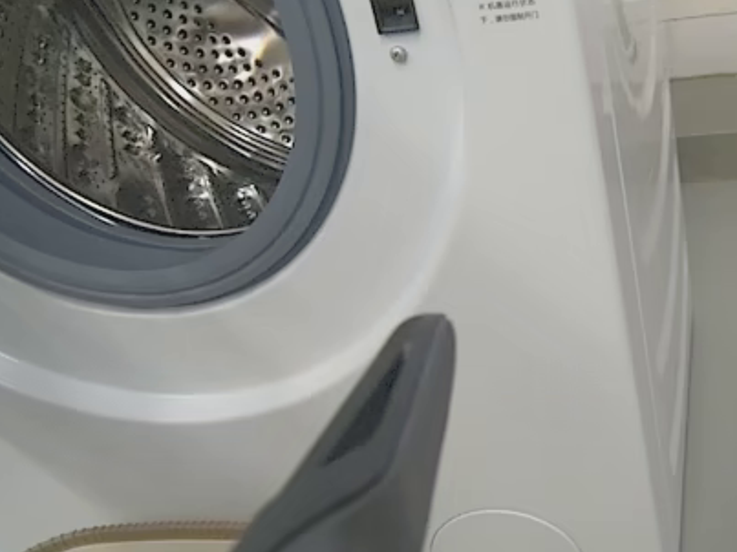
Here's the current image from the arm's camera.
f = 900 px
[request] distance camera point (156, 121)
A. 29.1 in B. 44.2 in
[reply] A.
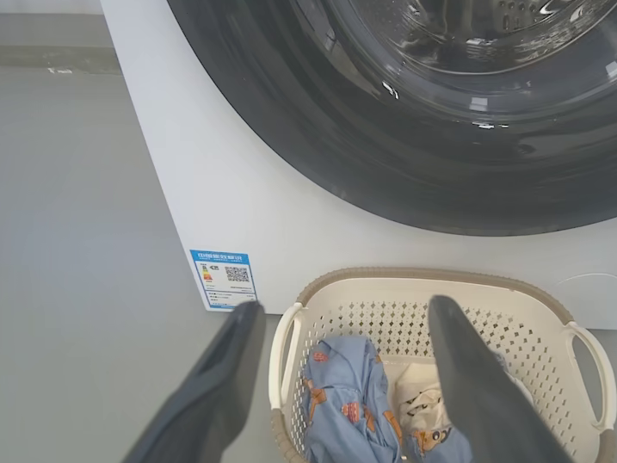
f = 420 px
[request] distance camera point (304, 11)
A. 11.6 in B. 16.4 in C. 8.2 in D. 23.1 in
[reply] A.
